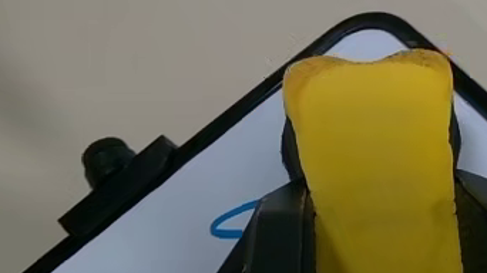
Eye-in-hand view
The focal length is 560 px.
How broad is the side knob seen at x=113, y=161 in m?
0.012
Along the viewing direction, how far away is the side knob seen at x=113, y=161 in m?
0.138
